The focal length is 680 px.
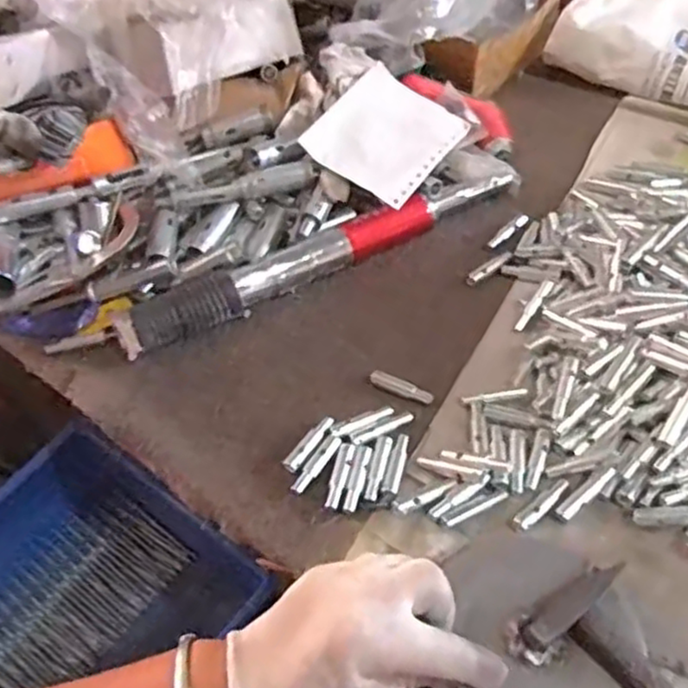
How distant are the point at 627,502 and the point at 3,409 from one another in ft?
2.77

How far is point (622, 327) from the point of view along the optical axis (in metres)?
0.52

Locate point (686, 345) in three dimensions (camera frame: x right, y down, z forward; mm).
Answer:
(249, 1, 496)

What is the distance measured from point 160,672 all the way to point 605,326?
0.39 metres

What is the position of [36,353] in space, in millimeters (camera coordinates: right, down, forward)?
(-260, 8, 578)

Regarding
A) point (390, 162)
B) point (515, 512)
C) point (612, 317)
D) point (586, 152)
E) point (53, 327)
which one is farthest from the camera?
point (586, 152)

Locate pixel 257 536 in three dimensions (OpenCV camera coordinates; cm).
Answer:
(-6.1, 13.6, 48.2)

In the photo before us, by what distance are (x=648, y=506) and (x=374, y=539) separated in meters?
0.19

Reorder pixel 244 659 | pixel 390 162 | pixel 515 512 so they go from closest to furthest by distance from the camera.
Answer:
pixel 244 659 < pixel 515 512 < pixel 390 162

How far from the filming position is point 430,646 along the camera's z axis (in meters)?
0.36

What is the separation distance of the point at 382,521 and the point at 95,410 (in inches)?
9.67

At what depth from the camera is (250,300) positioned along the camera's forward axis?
23.53 inches

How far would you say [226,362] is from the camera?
1.876 ft

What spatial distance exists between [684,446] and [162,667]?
14.32 inches

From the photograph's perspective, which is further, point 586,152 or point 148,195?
point 586,152

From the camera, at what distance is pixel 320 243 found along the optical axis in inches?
24.89

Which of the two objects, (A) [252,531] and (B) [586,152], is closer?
(A) [252,531]

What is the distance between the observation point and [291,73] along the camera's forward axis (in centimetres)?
68.2

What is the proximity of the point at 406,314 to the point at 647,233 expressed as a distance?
0.21 metres

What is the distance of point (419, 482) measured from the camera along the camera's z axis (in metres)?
0.49

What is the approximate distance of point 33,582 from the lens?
73.6 centimetres

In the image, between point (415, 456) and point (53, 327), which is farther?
point (53, 327)

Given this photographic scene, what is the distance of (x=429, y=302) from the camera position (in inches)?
24.06
